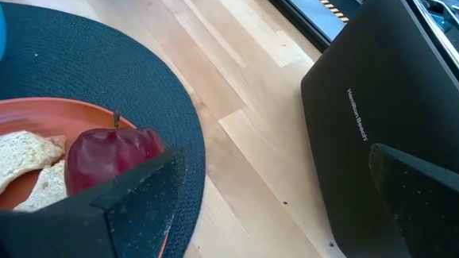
if the hand moves 8 inches straight ahead, does it still fall short of the plate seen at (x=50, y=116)
(Y/N) N
Please report the left/right offset of the plate from the gripper. Use inches. No need to be exact. Number only. Use signs: + is left. +7
